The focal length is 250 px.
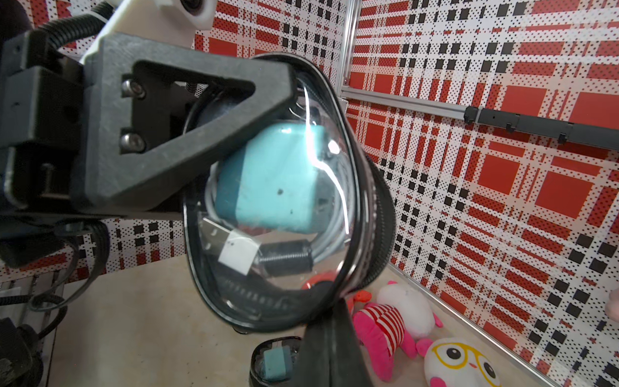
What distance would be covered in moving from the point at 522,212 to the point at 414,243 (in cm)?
29.4

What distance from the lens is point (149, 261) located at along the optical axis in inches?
28.14

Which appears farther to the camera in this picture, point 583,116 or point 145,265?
point 145,265

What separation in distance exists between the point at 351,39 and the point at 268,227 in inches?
34.13

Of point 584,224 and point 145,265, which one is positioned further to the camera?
point 145,265

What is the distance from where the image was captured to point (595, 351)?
46.0cm

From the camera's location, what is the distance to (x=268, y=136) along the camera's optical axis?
99mm

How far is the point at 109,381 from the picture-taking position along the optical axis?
42.1 cm

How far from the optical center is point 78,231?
0.145 metres

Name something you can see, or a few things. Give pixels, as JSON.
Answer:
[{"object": "clear case", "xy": [317, 152]}]

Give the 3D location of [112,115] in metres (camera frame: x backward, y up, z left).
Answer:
(-0.096, 0.027, 0.072)

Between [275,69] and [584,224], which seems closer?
[275,69]

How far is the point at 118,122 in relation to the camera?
9.6cm

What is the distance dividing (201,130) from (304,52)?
29.81 inches

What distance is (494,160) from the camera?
53.7 centimetres

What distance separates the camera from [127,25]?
0.445ft

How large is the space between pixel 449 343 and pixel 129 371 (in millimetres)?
536

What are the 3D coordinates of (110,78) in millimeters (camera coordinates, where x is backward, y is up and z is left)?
(-98, 41, 75)
